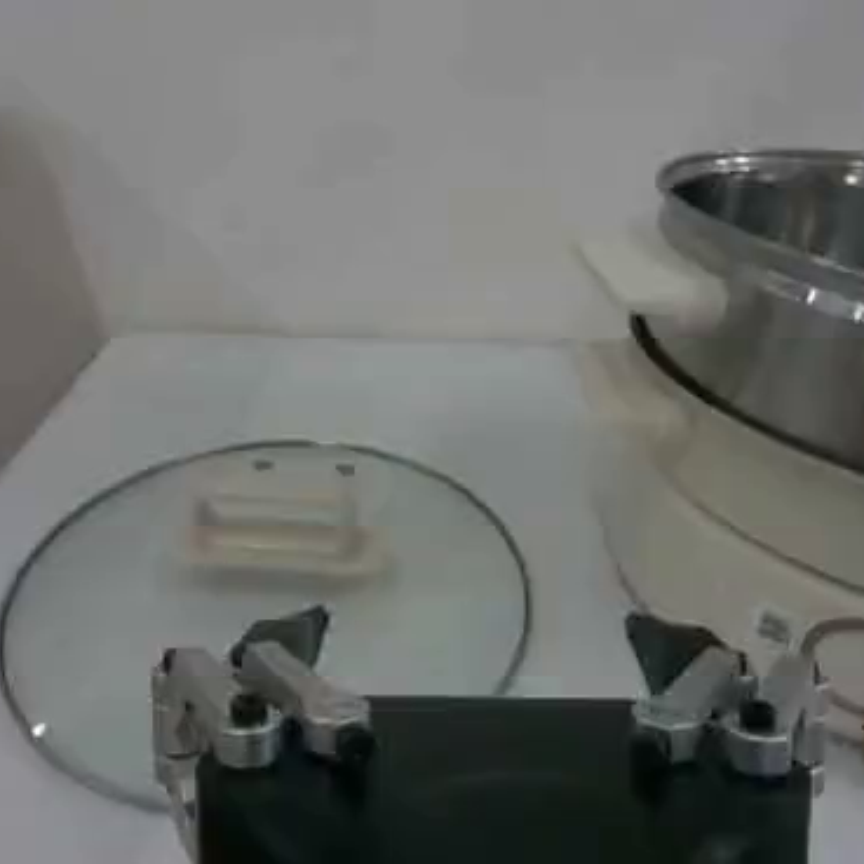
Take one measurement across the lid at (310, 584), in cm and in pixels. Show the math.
Real size ≈ 28.8 cm
Opposite edges: (4, 689), (500, 520)
Size in pixels = √((500 − 4)² + (689 − 520)²) = 524 px
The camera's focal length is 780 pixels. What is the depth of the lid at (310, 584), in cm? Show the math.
Depth = focal length × real size / size in pixels = 780 × 28.8 / 524 = 42.9 cm
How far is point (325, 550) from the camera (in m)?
0.431
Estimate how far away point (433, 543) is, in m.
0.482
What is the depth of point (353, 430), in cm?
59.0
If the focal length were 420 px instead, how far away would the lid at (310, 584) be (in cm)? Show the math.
Depth = focal length × real size / size in pixels = 420 × 28.8 / 524 = 23.1 cm
